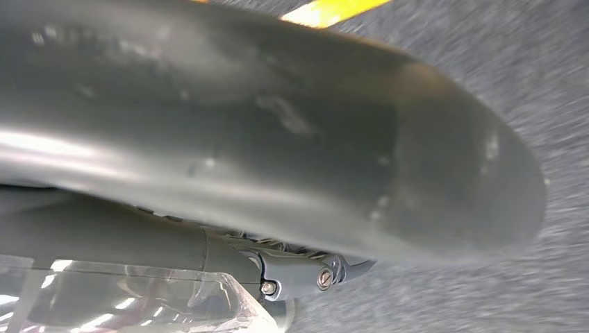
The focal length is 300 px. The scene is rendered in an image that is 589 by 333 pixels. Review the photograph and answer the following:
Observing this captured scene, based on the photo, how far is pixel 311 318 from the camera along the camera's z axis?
93.6 centimetres

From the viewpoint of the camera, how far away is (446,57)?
0.592 meters

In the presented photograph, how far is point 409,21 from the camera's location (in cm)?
61.2

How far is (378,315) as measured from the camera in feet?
2.670

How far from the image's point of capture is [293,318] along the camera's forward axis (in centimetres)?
97.7

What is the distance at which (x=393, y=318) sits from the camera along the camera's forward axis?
793mm

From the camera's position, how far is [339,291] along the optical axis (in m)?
0.860

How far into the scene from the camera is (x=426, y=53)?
60.9 centimetres

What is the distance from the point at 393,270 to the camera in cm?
76.1
